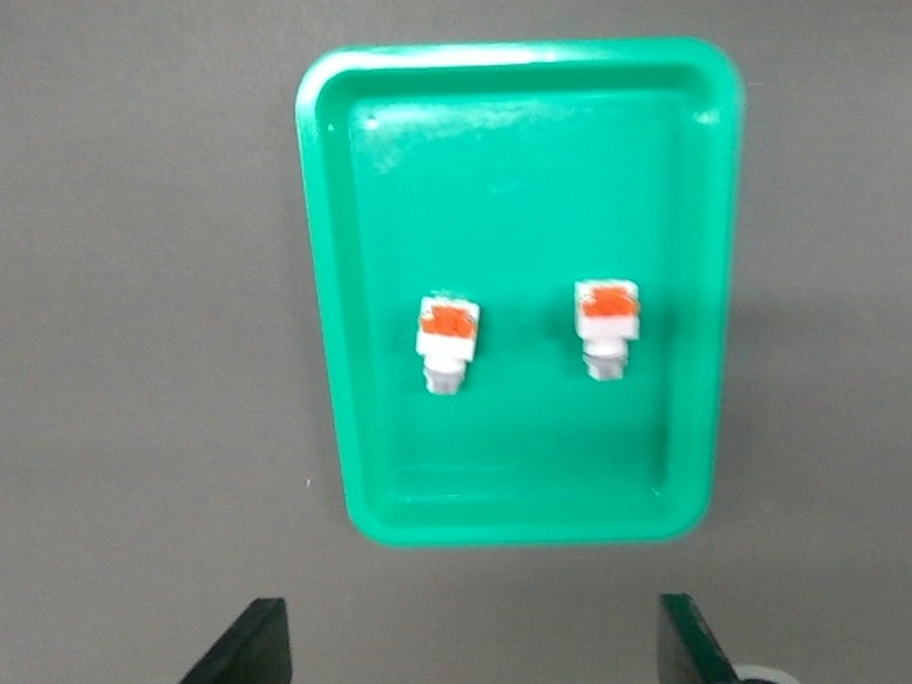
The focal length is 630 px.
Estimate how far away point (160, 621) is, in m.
0.532
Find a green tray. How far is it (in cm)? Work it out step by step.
Position in the image: (495, 175)
Opposite edges: (518, 42), (530, 541)
Size in pixels = √((530 − 518)² + (541 − 42)²) = 499 px
Actual size ≈ 33.3 cm
Depth = focal length × actual size ÷ size in pixels = 630 × 33.3 ÷ 499 = 42.0 cm
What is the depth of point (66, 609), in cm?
52.8
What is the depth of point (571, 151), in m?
0.406
